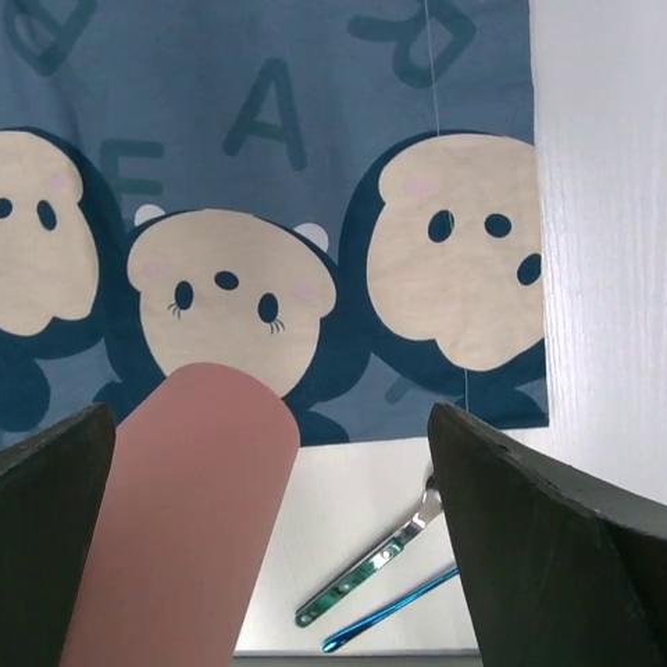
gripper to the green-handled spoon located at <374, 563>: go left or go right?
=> In the photo, the green-handled spoon located at <374, 563> is found to the right of the gripper.
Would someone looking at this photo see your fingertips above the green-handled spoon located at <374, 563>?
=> Yes.
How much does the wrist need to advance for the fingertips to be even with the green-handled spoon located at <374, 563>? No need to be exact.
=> Moving straight along its axis, the tool tip reaches the level of the green-handled spoon located at <374, 563> after 5 centimeters.
